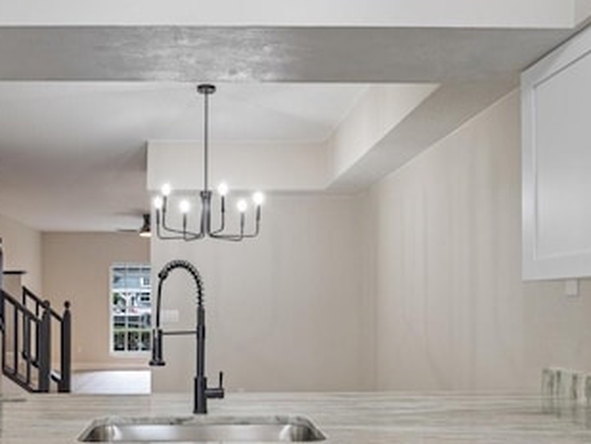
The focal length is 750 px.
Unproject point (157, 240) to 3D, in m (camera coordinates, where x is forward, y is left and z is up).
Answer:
(6.73, 1.25, -0.17)

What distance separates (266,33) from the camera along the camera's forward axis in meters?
2.38

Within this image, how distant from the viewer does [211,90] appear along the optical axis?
5094 mm

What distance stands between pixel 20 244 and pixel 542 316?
10.9 metres

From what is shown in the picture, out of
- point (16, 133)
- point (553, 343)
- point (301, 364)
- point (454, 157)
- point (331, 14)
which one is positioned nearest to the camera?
point (331, 14)

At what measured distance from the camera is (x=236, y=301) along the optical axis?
23.6 ft

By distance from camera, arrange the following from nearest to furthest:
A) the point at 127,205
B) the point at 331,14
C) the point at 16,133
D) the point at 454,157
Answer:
1. the point at 331,14
2. the point at 454,157
3. the point at 16,133
4. the point at 127,205

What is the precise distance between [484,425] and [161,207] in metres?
3.79

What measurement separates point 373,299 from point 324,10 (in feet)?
15.1

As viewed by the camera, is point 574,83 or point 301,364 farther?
point 301,364

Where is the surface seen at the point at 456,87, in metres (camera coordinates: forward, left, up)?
(3.61, -0.72, 0.60)

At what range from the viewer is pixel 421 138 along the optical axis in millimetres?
4772

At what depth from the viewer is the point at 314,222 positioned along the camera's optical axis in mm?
7331

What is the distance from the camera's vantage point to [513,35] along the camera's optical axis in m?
2.45

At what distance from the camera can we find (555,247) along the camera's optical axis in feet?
7.95

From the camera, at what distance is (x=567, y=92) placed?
243 cm

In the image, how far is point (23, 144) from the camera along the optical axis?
6352 millimetres

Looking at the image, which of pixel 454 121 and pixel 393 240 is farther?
pixel 393 240

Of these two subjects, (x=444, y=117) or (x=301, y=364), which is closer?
(x=444, y=117)

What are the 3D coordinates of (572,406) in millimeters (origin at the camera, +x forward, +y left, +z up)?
(2765, -995, -671)

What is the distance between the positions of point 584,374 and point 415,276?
101 inches

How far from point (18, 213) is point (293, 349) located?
585 centimetres

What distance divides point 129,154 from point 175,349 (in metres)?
1.91
